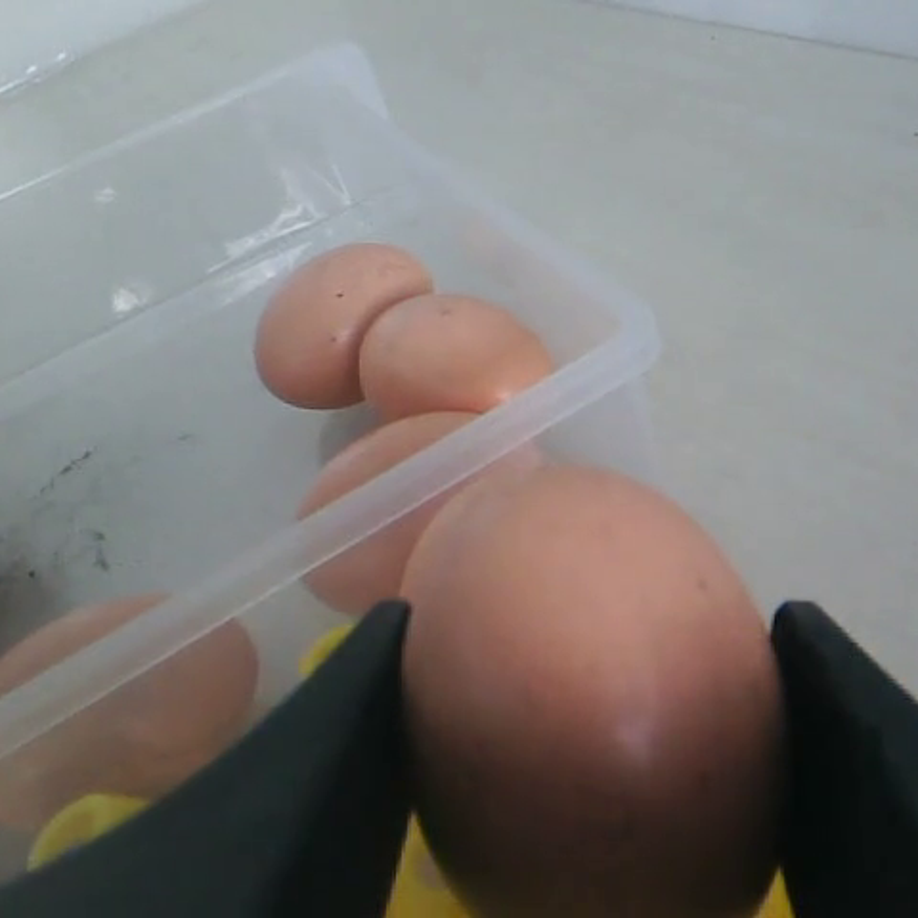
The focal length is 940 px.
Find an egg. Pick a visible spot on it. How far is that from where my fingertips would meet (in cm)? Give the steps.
Where the fingertips would meet: pixel (596, 669), depth ≈ 12.0 cm
Egg: pixel (593, 699), depth ≈ 8.7 cm
Ahead = object depth - fingertip depth = 8.7 - 12.0 = -3.3 cm
Right of the fingertips ≈ 0.0 cm
Down from the fingertips ≈ -0.6 cm
Straight-line distance = √(ahead² + right² + down²) = √((-3.3)² + 0.0² + (-0.6)²) = 3.4 cm
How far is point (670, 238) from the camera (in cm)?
33.8
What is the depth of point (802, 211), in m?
0.330
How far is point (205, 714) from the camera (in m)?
0.183
